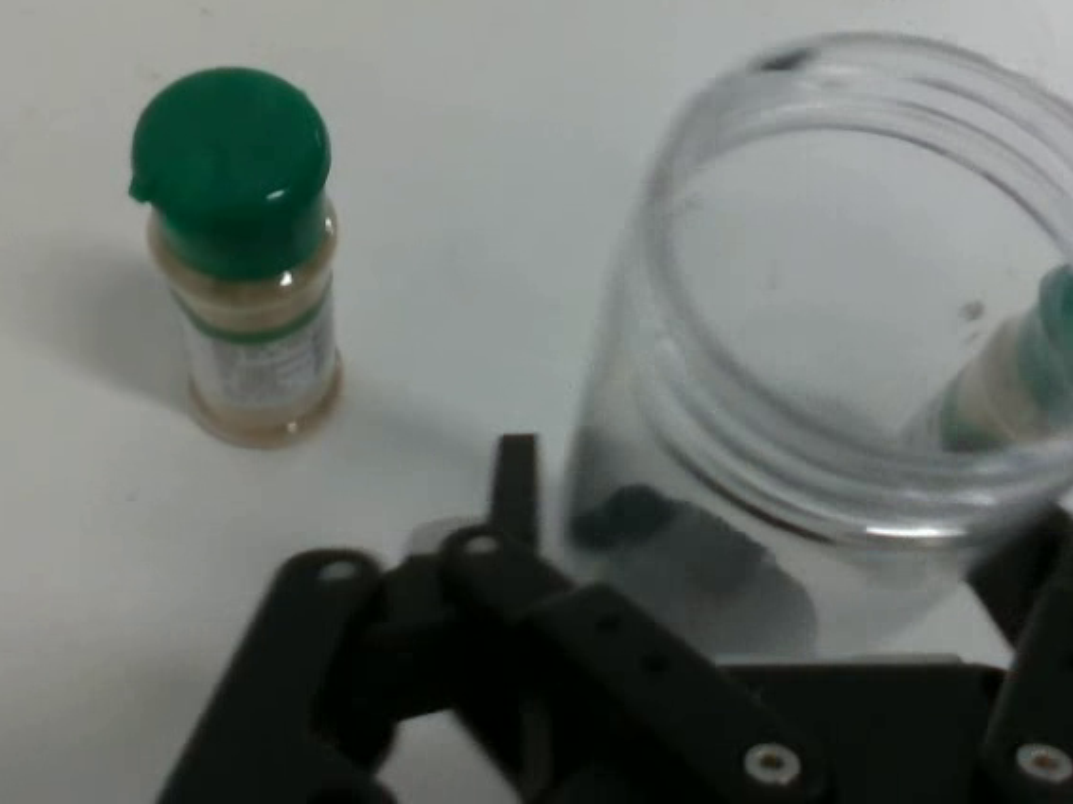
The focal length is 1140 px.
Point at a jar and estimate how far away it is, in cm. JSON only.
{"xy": [229, 152], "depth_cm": 21.8}
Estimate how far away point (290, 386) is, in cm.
27.6
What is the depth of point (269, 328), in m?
0.249
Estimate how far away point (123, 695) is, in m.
0.263
